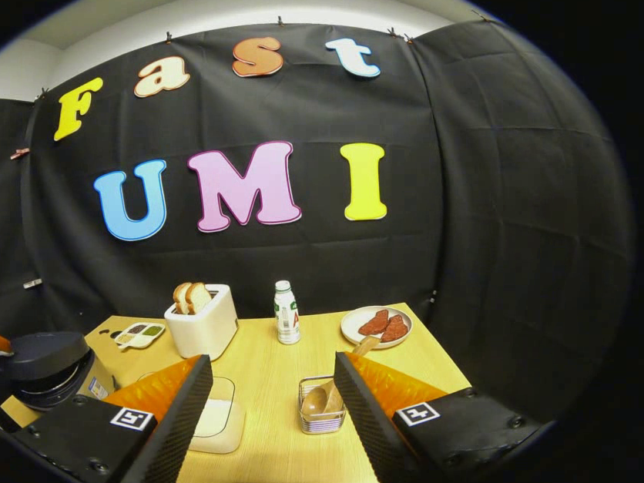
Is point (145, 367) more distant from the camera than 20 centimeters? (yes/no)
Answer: yes
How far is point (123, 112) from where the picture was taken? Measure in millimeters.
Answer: 590 millimeters
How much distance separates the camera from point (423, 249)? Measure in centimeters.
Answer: 92.9 centimeters
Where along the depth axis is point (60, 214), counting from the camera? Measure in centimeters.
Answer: 55.1 centimeters
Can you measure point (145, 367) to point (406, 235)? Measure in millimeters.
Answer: 982 millimeters
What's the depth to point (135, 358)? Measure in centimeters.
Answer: 46.5 centimeters
